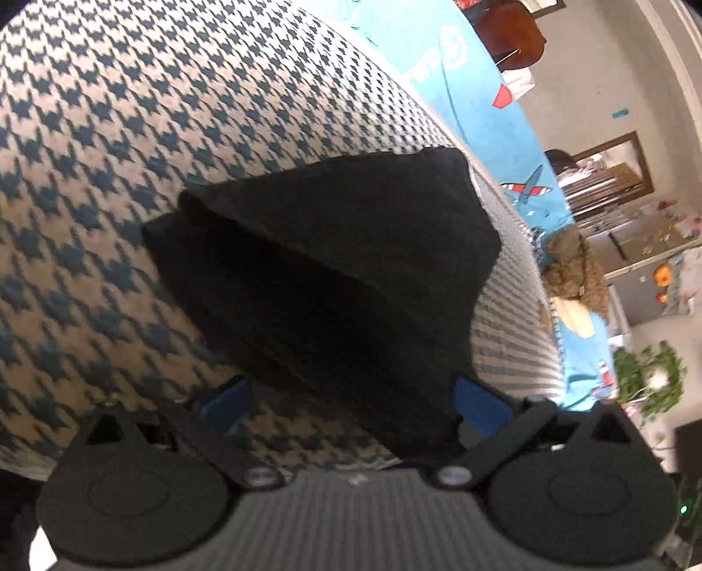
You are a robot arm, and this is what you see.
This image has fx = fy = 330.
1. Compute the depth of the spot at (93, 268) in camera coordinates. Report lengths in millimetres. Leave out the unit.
106
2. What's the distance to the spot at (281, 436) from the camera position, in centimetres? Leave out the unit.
15.8
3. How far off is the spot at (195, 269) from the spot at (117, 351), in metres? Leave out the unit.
0.055
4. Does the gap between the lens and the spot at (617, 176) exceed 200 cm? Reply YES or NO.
YES
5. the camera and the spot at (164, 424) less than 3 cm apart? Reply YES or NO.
NO
